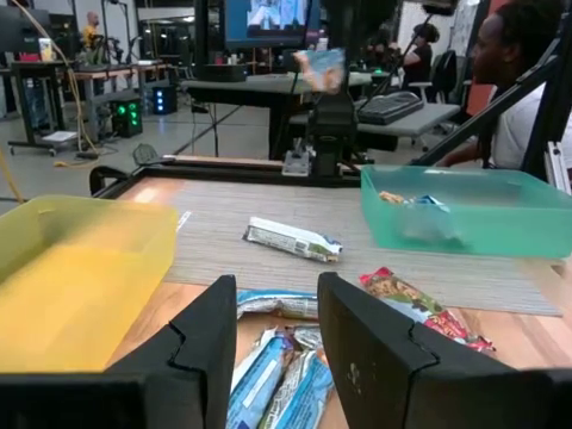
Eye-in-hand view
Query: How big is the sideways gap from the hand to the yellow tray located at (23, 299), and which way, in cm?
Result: It comes to 23.4cm left.
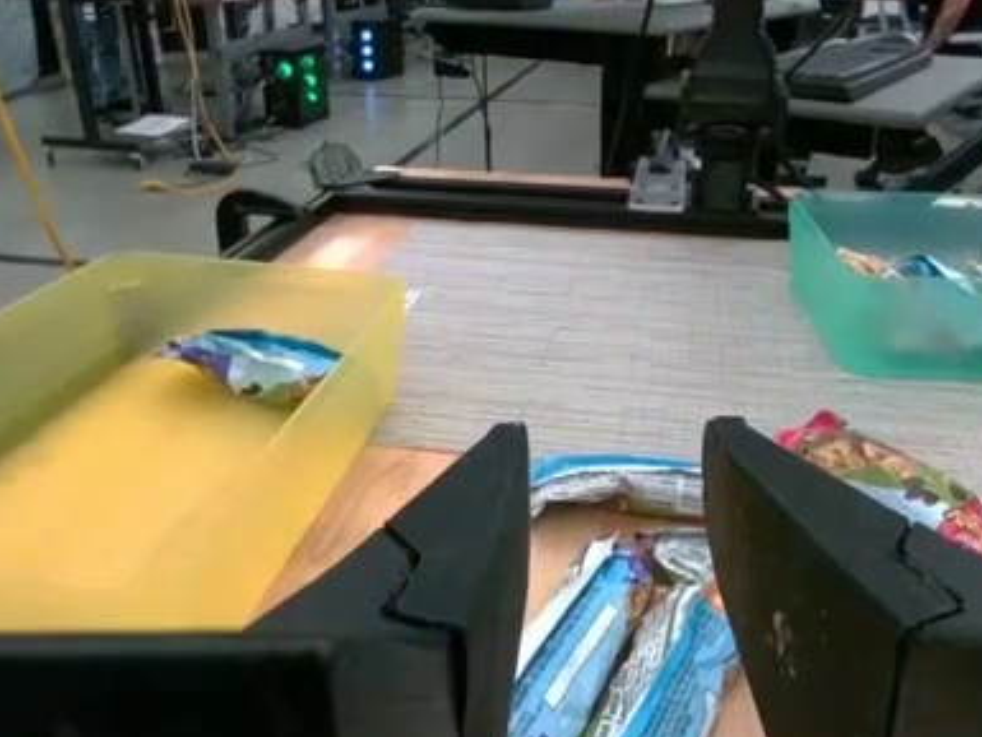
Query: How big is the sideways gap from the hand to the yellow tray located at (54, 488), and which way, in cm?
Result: It comes to 23.8cm left.
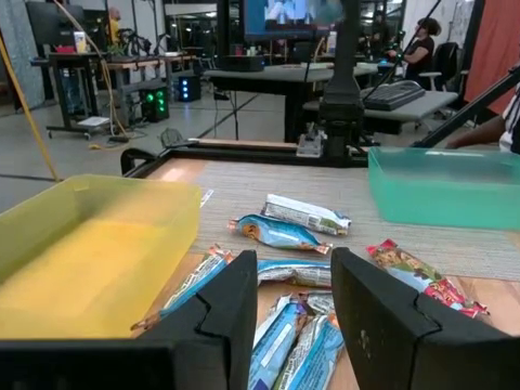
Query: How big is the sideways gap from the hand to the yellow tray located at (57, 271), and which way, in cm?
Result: It comes to 23.8cm left.
